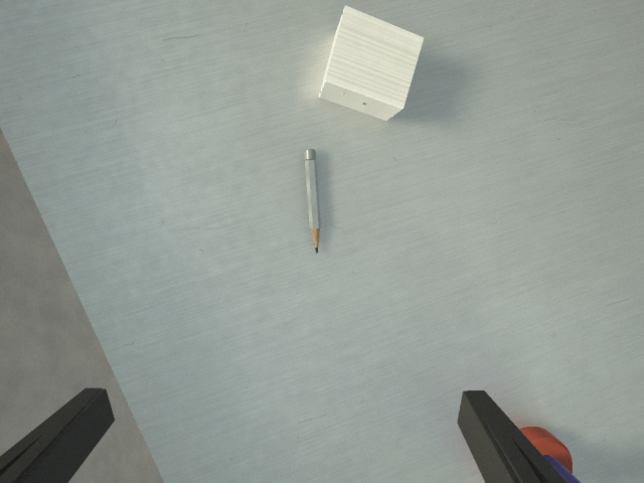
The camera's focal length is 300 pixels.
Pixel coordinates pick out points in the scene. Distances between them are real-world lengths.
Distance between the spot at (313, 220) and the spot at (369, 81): 120 mm
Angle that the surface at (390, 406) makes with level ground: 0°
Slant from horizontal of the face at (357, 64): 0°
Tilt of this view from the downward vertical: 11°
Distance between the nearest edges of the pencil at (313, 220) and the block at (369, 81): 45 mm
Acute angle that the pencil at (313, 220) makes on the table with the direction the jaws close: 86°
